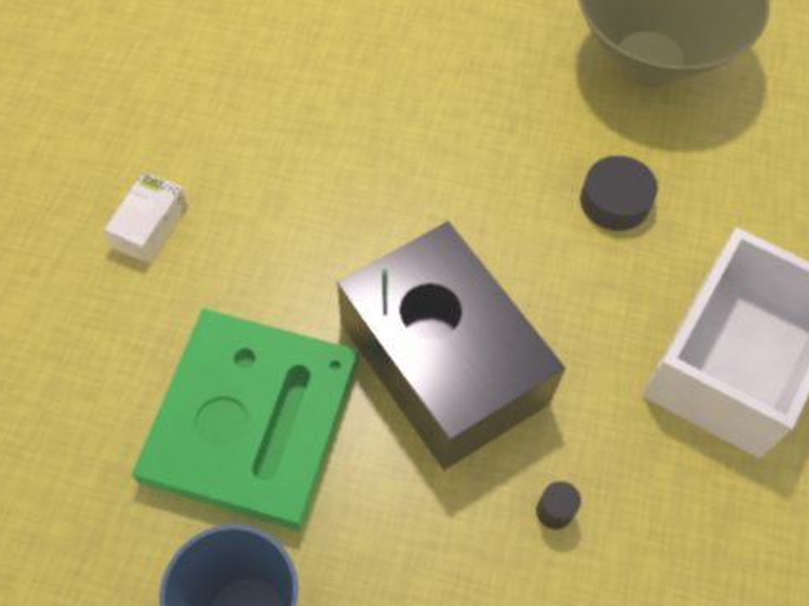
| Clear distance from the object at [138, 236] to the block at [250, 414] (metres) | 0.069 |
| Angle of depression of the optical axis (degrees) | 62 |
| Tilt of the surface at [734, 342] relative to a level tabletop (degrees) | 0 |
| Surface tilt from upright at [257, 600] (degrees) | 90 |
